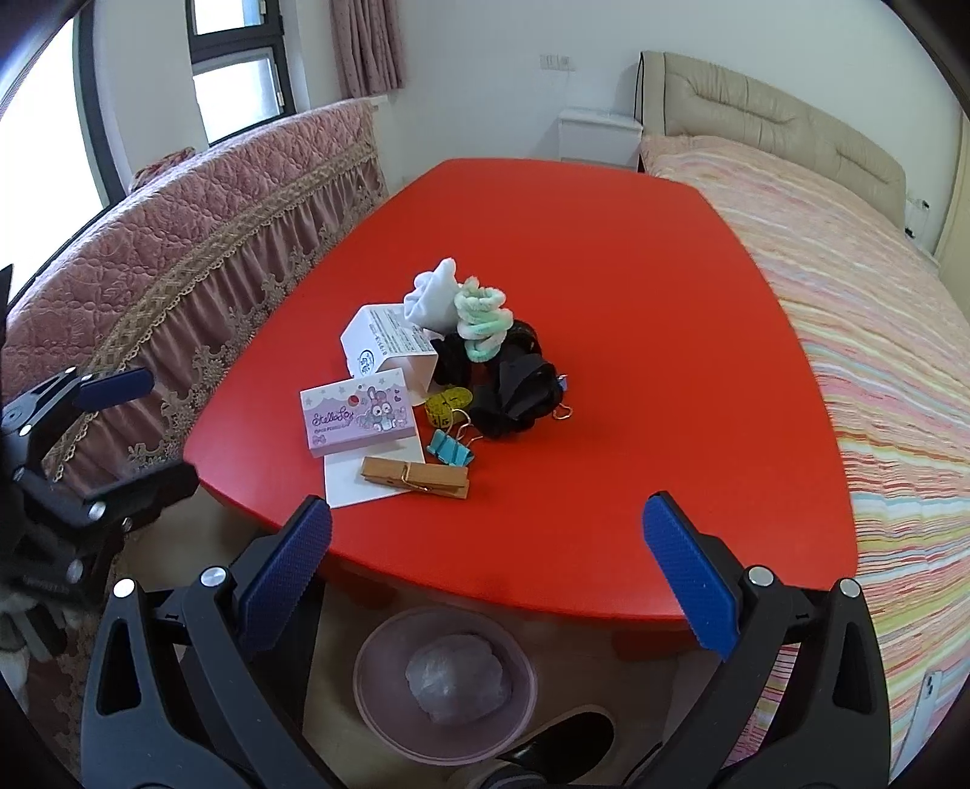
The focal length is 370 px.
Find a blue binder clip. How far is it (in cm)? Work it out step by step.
Location: (449, 451)
Endpoints: (445, 430), (474, 455)
Size in the image = √((474 - 445)² + (455 - 430)²) = 38 px
Physical size ≈ 2.2 cm
Depth = focal length × physical size / size in the image = 370 × 2.2 / 38 = 21.4 cm
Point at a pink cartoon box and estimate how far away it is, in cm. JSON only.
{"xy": [357, 418], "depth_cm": 20.4}
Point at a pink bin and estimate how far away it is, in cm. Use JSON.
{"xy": [446, 676], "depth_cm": 47.2}
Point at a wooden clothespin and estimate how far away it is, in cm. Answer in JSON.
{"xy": [414, 476], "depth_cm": 19.7}
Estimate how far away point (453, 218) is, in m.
0.443
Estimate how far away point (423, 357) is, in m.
0.222
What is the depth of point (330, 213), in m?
0.588
